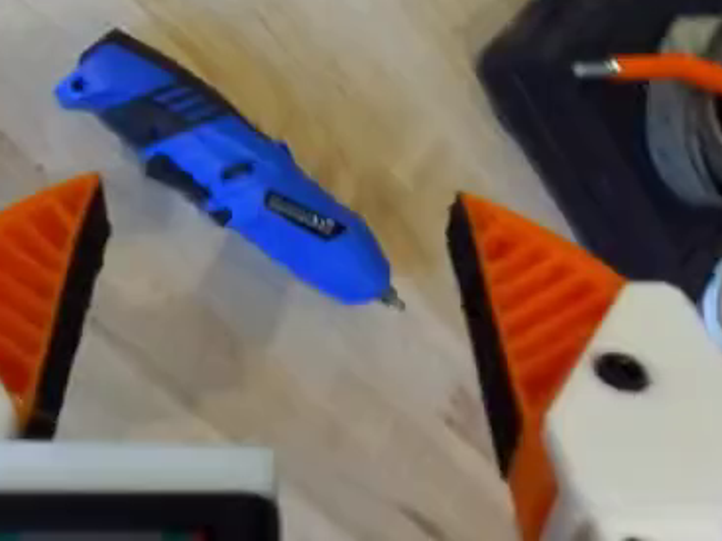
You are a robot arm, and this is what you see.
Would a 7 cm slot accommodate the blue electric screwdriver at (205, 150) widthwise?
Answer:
yes
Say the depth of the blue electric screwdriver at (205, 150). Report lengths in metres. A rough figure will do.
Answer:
about 0.34 m
